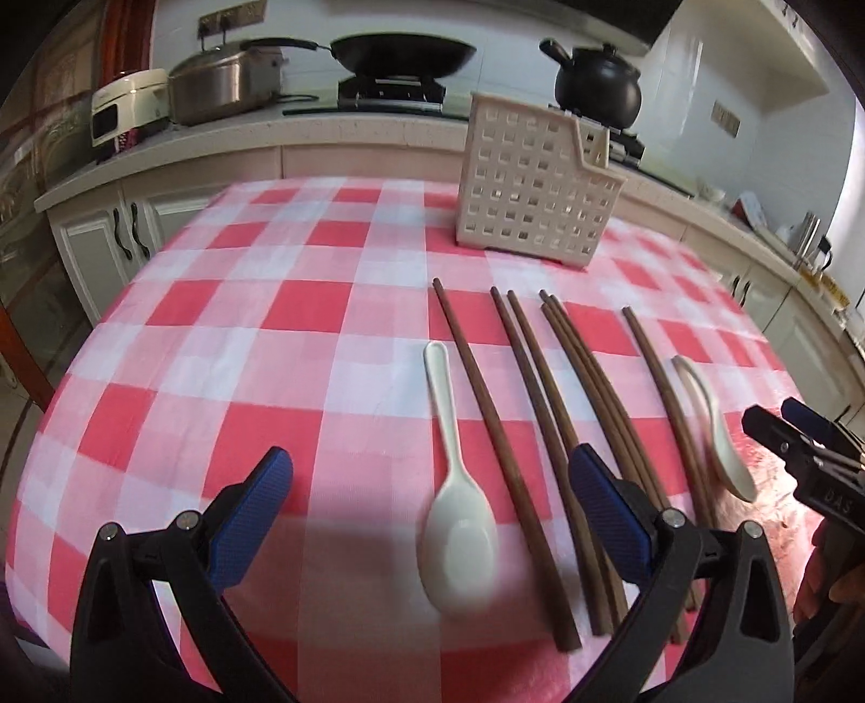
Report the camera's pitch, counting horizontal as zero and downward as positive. About 45 deg.
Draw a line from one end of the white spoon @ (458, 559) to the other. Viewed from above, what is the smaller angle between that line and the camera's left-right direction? About 90 deg.
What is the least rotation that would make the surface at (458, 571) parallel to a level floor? About 14 deg.
